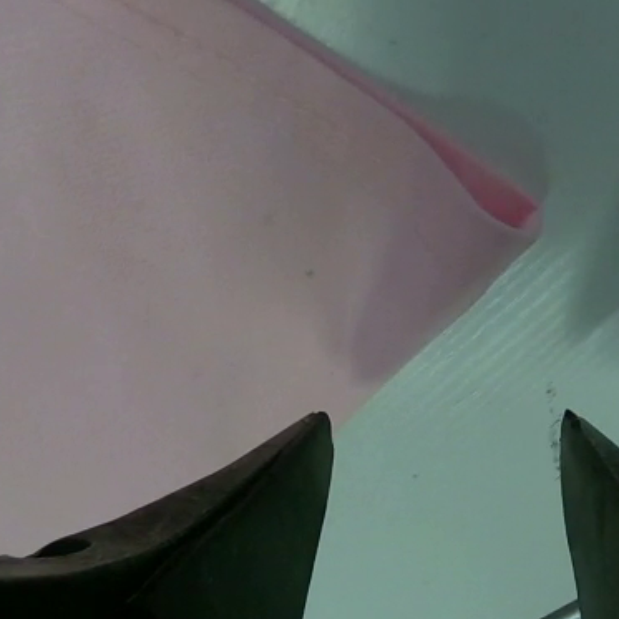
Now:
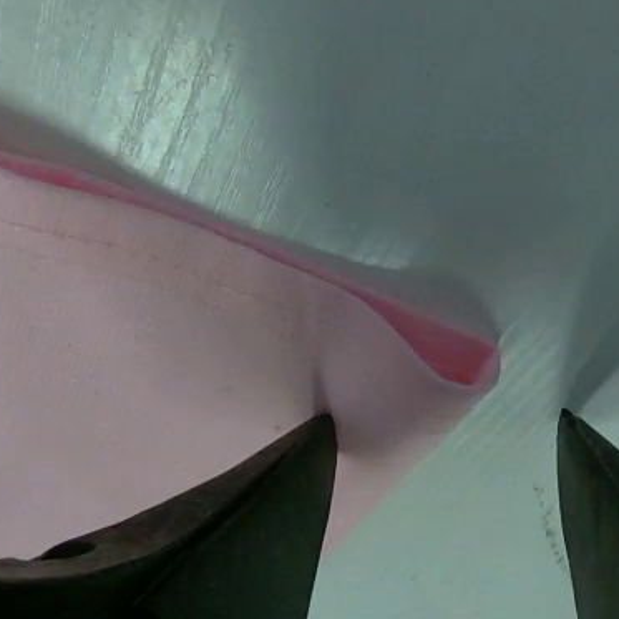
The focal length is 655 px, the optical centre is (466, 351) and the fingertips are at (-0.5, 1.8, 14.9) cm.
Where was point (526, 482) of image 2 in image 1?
[540, 383]
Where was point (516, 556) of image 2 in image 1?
[520, 467]
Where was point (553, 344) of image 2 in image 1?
[581, 237]
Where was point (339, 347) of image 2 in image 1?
[384, 184]
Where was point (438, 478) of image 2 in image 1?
[454, 365]
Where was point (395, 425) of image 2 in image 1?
[429, 279]
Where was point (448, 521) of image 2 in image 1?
[458, 416]
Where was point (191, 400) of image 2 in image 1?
[231, 229]
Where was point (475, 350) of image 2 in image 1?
[519, 204]
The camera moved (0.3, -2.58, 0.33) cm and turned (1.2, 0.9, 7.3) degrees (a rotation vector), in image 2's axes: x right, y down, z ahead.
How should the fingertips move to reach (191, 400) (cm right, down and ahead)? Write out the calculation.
Match in image 1: (231, 229)
Lens distortion: small
Without the rotation = (231, 229) rotated by (-1.2, -0.9, -7.3) degrees = (207, 274)
Parallax in y = 274 - 400 = -126 px
Pixels from centre = 274 - 351 = -77 px
Depth = (focal length * move down - pixels from centre * move ahead) / parallax = (655 * (-2.58) - (-77) * 0.33) / (-126) = (-1689.9 - (-25.41)) / (-126) = -1664.49 / (-126) = 13.2 cm
Right of the camera = (x - centre x) * depth / focal length = (191 - 466) * 13.2 / 655 = -5.5 cm
Down from the camera = (y - centre y) * depth / focal length = (400 - 351) * 13.2 / 655 = 1.0 cm
Offset = (right, down, depth) - fingertips = (-5.5, 1.0, 13.2) - (-0.5, 1.8, 14.9) = (-5.0, -0.8, -1.7) cm
Is that point where the fingertips would close? no
